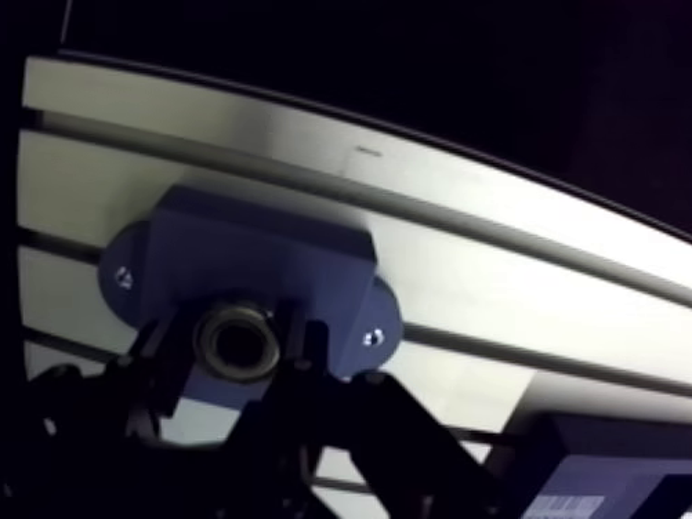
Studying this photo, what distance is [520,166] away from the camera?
187 mm

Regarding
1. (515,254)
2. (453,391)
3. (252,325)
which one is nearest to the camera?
(252,325)

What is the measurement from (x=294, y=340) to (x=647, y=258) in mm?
155

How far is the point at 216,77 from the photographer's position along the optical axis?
170mm

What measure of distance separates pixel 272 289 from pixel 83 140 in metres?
0.091

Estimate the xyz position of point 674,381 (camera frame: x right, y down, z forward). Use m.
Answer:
(0.181, 0.066, 0.245)

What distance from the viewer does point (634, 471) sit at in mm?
219

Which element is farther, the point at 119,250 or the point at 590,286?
the point at 590,286

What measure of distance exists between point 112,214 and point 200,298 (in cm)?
5.1

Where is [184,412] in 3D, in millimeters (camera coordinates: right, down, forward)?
(-74, 70, 229)

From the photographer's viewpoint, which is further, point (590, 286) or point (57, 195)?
point (590, 286)

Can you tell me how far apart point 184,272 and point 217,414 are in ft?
0.288

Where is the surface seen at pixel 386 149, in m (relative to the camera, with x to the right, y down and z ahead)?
(0.014, -0.038, 0.181)

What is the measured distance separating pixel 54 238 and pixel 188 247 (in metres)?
0.075

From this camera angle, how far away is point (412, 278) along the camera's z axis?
0.203 metres

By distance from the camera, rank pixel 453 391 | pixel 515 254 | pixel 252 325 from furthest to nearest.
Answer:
pixel 453 391
pixel 515 254
pixel 252 325

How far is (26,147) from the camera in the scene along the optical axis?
0.172m

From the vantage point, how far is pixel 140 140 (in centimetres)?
18.0

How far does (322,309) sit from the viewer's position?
179mm

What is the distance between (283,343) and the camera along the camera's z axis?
16.8 centimetres

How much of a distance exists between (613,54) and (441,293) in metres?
0.116

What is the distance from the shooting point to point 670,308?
0.705 ft
